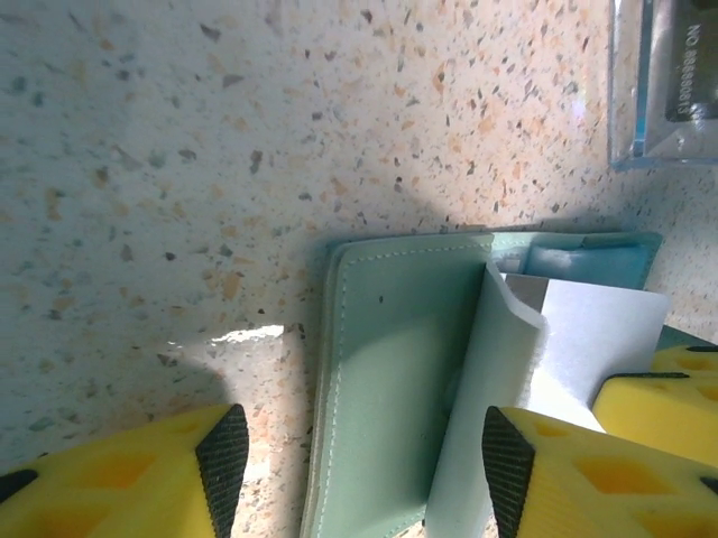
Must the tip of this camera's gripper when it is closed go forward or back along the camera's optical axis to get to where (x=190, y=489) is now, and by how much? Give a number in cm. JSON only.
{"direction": "back", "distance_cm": 2.4}

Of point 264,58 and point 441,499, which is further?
point 441,499

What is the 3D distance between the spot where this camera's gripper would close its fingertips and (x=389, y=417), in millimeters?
30

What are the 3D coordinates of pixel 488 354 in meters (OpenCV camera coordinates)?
(0.033, 0.022, 0.111)

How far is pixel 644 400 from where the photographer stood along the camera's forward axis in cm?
12.5

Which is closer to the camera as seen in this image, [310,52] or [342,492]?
[310,52]

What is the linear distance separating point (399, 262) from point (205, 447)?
0.06 m

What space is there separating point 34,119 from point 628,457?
10.2 centimetres

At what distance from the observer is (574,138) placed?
136 millimetres

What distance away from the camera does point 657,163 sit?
15.8cm

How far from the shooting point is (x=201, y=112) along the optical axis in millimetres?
73

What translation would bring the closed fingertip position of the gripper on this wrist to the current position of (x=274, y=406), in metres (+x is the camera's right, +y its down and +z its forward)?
(-0.021, -0.002, 0.010)

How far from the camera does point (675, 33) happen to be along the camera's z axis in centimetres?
14.1

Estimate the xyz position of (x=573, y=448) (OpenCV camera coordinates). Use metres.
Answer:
(0.035, 0.029, 0.070)

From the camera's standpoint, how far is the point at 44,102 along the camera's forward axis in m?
0.06

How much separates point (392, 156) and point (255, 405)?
6.4 cm

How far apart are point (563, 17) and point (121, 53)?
109mm

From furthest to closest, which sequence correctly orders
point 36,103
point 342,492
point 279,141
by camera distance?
point 342,492
point 279,141
point 36,103

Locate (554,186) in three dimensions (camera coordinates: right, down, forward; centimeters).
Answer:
(6.3, -2.6, 13.9)

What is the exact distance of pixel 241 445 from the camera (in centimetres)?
9.5

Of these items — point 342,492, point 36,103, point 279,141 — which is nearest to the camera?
point 36,103

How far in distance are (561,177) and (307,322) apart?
0.313 feet

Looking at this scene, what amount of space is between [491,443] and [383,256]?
47mm

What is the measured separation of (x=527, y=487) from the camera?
73 mm

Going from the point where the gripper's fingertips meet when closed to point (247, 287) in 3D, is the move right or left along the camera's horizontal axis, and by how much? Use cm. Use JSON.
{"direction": "left", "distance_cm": 2.4}

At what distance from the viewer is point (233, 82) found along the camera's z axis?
0.07 metres

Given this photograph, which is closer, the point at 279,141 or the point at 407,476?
the point at 279,141
